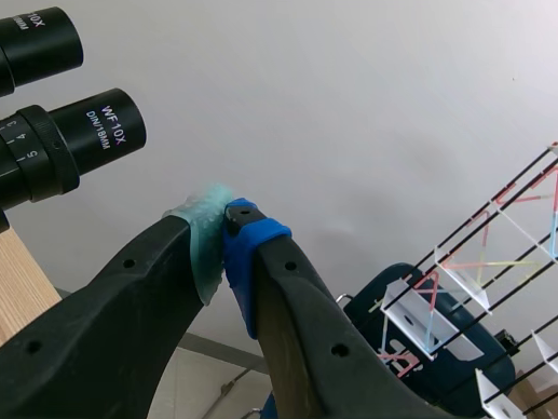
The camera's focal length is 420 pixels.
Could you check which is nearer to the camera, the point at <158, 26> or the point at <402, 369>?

the point at <158, 26>

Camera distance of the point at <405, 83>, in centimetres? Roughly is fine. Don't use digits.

one hundred two centimetres

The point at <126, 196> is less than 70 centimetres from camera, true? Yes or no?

no

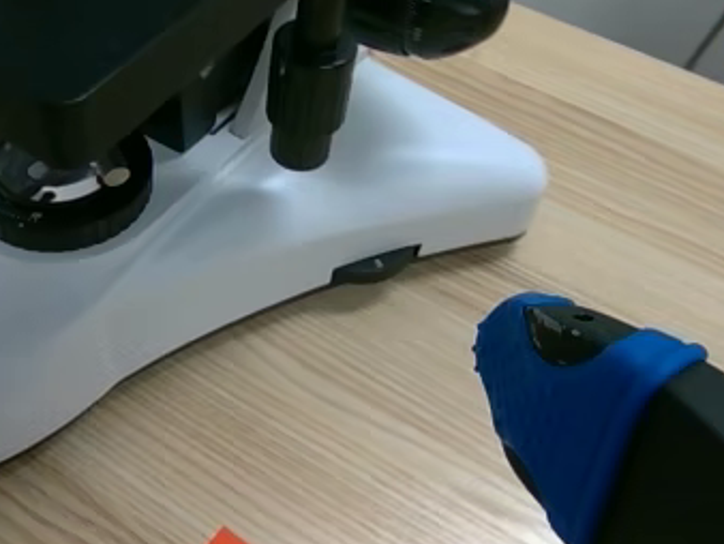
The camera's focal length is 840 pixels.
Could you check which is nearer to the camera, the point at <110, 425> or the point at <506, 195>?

the point at <110, 425>

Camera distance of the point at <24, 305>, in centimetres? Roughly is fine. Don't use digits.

twenty-six centimetres

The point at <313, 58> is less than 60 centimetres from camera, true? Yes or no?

yes

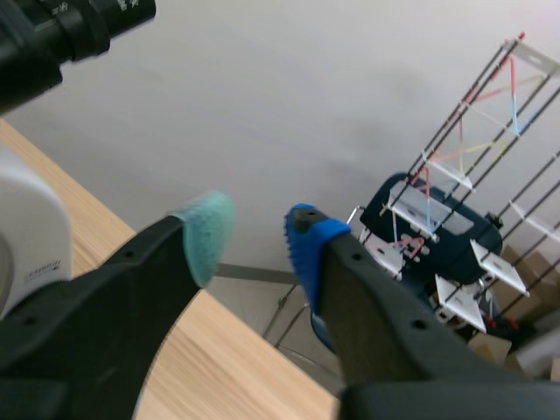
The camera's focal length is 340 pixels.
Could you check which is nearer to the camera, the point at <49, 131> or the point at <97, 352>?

the point at <97, 352>

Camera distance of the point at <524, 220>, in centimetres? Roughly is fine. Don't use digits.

ninety centimetres

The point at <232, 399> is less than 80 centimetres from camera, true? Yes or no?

yes

